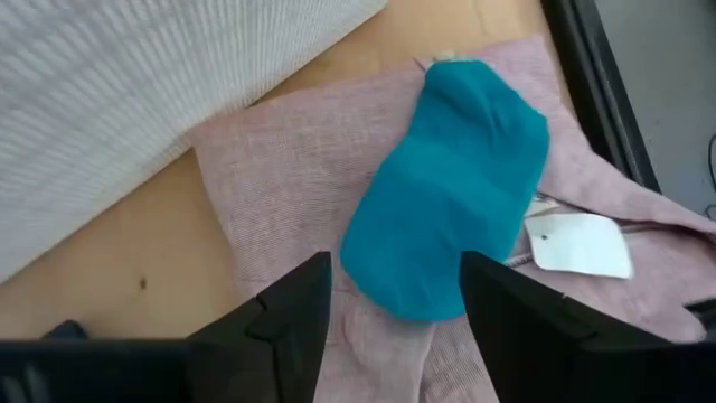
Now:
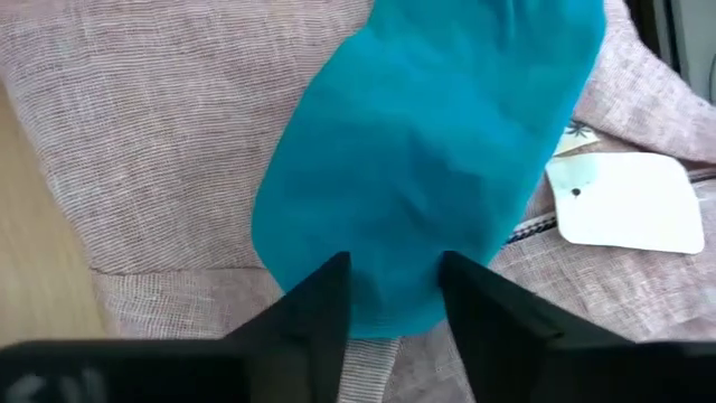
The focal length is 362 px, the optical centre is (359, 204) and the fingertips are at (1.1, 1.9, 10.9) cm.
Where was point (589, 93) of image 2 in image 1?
[549, 176]
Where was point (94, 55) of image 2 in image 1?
[253, 156]
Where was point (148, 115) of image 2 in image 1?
[279, 189]
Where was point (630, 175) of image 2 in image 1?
[581, 227]
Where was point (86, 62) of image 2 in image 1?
[249, 160]
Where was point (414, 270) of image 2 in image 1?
[446, 281]
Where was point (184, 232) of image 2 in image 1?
[298, 258]
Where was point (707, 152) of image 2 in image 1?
[631, 214]
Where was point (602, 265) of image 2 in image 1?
[567, 285]
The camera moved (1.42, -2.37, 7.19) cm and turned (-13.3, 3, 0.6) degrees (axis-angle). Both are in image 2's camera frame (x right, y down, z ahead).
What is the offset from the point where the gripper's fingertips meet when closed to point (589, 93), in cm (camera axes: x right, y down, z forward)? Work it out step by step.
Match in image 1: (549, 176)
Lens distortion: small
Corrected for the turn = (549, 176) rotated by (13.3, -3, -0.6) degrees = (533, 88)
Parallax in x = 533 − 589 = -56 px
Pixels from centre = 533 − 359 = 174 px
Depth = (focal length × move right − pixels from centre × move ahead) / parallax = (362 × 1.42 − 174 × 7.19) / (-56) = (514.04 − 1251.06) / (-56) = -737.02 / (-56) = 13.2 cm
Right of the camera = (x − centre x) × depth / focal length = (589 − 359) × 13.2 / 362 = 8.4 cm
Down from the camera = (y − centre y) × depth / focal length = (93 − 204) × 13.2 / 362 = -4.0 cm
From the fingertips = (right, down, depth) − fingertips = (8.4, -4.0, 13.2) − (1.1, 1.9, 10.9) = (7.3, -5.9, 2.3) cm
Would the fingertips close on that exact spot? no
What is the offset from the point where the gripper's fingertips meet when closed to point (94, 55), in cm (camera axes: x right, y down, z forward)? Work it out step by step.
Match in image 1: (253, 156)
Lens distortion: small
Corrected for the turn = (253, 156) rotated by (13.3, -3, -0.6) degrees = (224, 66)
Parallax in x = 224 − 94 = 130 px
Pixels from centre = 224 − 359 = -135 px
Depth = (focal length × move right − pixels from centre × move ahead) / parallax = (362 × 1.42 − (-135) × 7.19) / 130 = (514.04 − (-970.65)) / 130 = 1484.69 / 130 = 11.4 cm
Right of the camera ≈ -8.5 cm
Down from the camera ≈ -4.7 cm
From the fingertips = (right, down, depth) − fingertips = (-8.5, -4.7, 11.4) − (1.1, 1.9, 10.9) = (-9.6, -6.6, 0.5) cm
Would the fingertips close on that exact spot? no
